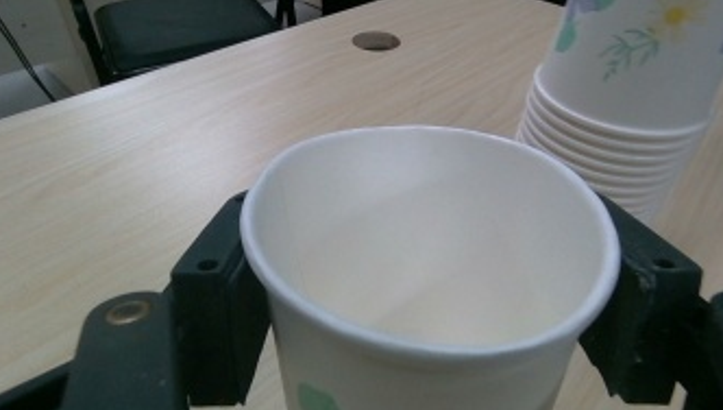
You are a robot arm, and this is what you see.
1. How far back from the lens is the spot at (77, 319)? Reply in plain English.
I'd estimate 228 millimetres.
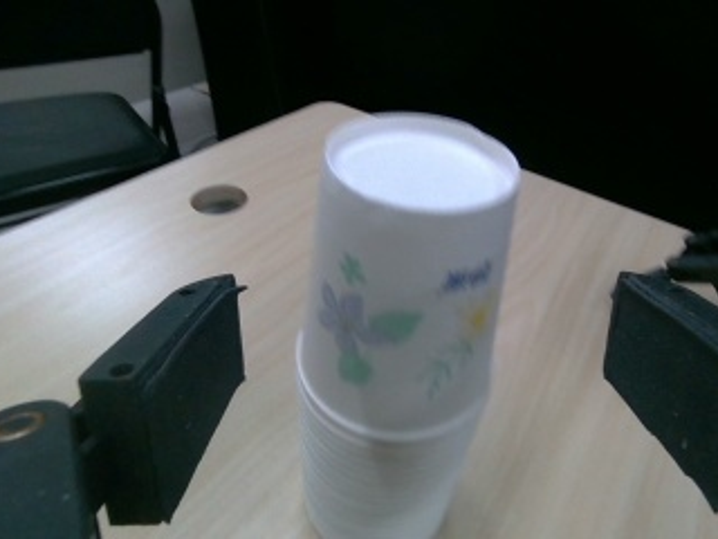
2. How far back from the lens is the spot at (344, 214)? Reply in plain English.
I'd estimate 123 millimetres.
